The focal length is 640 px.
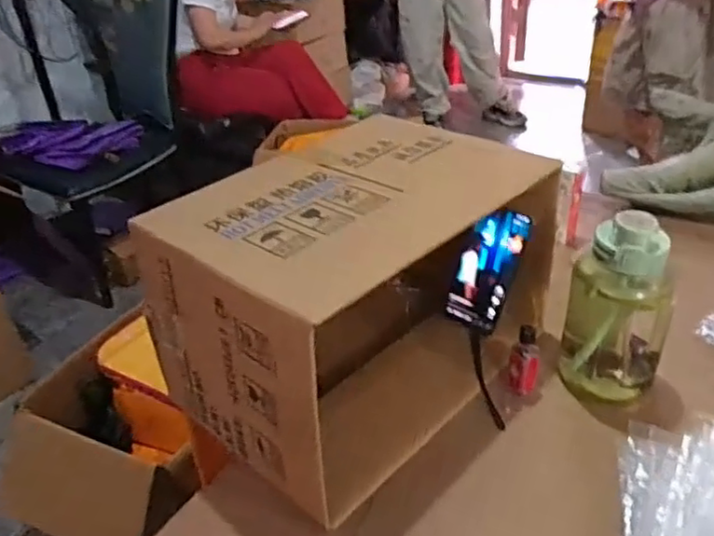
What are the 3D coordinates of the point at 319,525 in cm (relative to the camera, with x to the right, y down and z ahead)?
(-3.6, 24.7, 62.1)

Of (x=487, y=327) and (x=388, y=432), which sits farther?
(x=487, y=327)

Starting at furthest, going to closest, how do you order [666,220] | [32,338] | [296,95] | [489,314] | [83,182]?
[296,95], [83,182], [32,338], [666,220], [489,314]

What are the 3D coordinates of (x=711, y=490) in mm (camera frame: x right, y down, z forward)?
(327, 205, 599)

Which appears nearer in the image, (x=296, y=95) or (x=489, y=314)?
(x=489, y=314)

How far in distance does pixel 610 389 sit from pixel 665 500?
0.160 m

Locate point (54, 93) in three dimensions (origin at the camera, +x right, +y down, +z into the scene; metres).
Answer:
(-1.153, -0.664, 2.421)

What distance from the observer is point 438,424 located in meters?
0.739

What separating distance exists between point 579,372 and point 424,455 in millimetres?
219

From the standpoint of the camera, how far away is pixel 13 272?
2.331 metres

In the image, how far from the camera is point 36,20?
2.209 metres

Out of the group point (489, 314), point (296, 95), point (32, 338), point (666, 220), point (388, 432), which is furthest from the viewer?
point (296, 95)

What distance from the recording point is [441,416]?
0.754m

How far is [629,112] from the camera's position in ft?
7.702

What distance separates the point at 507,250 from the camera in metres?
0.815

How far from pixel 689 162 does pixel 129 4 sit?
1.828 m

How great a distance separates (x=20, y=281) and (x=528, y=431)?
219.2 cm

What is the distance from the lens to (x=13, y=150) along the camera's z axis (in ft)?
6.583

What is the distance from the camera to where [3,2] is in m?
2.129

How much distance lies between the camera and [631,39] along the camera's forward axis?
88.72 inches

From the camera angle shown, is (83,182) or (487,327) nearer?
(487,327)

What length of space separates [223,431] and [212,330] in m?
0.137

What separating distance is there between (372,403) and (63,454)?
108.8 cm
